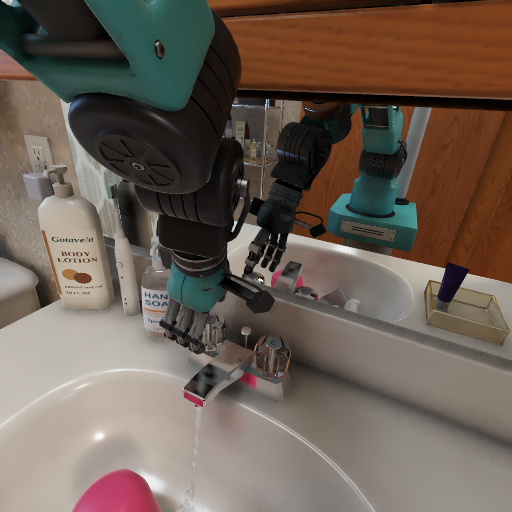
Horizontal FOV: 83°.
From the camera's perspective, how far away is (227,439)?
1.335ft

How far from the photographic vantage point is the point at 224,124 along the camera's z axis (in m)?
0.169

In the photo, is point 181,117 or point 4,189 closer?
point 181,117

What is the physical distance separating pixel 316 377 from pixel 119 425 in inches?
12.05

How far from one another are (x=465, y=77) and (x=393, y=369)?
0.350 meters

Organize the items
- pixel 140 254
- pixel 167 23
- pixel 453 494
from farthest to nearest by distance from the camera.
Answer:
pixel 140 254, pixel 453 494, pixel 167 23

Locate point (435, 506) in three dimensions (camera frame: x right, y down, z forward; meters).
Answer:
(0.188, 0.262, 0.302)

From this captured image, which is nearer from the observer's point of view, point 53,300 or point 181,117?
point 181,117

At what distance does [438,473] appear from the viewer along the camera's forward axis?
1.085 feet

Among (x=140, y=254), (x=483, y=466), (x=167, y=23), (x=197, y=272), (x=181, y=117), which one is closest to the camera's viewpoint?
(x=167, y=23)

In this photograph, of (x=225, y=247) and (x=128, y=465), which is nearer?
(x=225, y=247)

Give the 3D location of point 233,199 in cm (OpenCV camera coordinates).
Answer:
(-1.8, -4.6, 23.5)

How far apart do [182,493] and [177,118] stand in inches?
18.78

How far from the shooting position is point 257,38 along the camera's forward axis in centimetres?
21.8

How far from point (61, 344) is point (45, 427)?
12.6cm

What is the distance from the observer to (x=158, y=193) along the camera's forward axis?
221 millimetres

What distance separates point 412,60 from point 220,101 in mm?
129

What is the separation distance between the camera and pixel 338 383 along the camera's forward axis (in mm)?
435

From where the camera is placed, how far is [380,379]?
0.411m

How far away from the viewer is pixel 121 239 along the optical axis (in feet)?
1.570

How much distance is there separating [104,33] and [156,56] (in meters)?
0.021

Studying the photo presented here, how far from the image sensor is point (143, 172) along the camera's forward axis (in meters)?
0.161

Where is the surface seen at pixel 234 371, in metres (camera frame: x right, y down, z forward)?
(-0.028, 0.152, 0.379)
